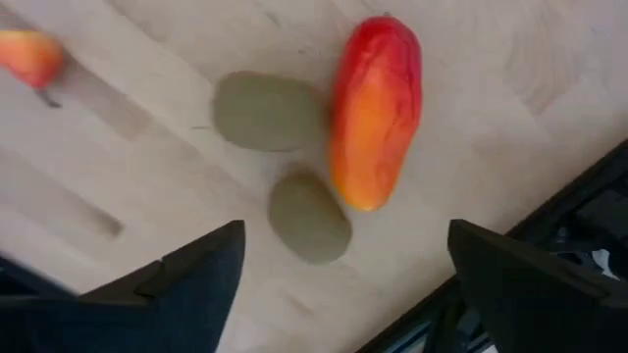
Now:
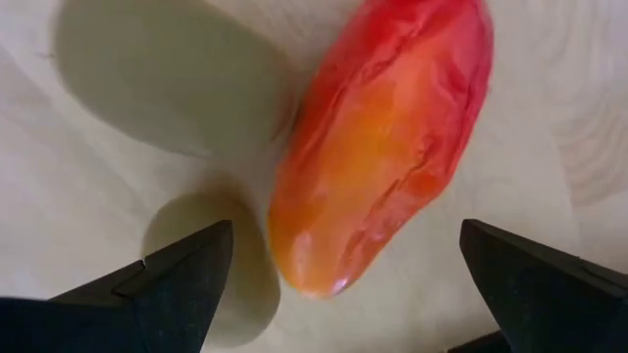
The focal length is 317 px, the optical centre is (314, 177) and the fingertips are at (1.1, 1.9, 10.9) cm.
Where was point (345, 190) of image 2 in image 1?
[363, 144]
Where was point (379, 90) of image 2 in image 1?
[364, 89]
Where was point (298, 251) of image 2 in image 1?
[350, 186]
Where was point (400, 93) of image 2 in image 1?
[375, 87]
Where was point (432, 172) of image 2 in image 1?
[405, 119]
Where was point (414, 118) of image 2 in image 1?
[385, 96]
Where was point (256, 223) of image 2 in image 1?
[324, 183]
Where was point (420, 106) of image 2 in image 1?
[386, 89]
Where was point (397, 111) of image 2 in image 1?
[376, 96]
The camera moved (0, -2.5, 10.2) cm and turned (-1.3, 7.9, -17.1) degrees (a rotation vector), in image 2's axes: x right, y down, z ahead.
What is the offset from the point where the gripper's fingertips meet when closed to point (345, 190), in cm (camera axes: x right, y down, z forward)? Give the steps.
Match in image 1: (363, 144)
Lens distortion: small
Without the rotation = (363, 144) rotated by (1.3, -7.9, 17.1) degrees = (328, 147)
Disparity in y = 147 − 190 = -43 px
Pixels from centre = 147 − 177 = -30 px
Depth = (focal length × move down − pixels from centre × move ahead) / disparity = (317 × (-2.5) − (-30) × 10.2) / (-43) = (-792.5 − (-306)) / (-43) = -486.5 / (-43) = 11.3 cm
Right of the camera = (x − centre x) × depth / focal length = (345 − 314) × 11.3 / 317 = 1.1 cm
Down from the camera = (y − centre y) × depth / focal length = (190 − 177) × 11.3 / 317 = 0.5 cm
From the fingertips = (right, down, depth) − fingertips = (1.1, 0.5, 11.3) − (1.1, 1.9, 10.9) = (0.0, -1.4, 0.4) cm
Would the fingertips close on that exact spot? maybe
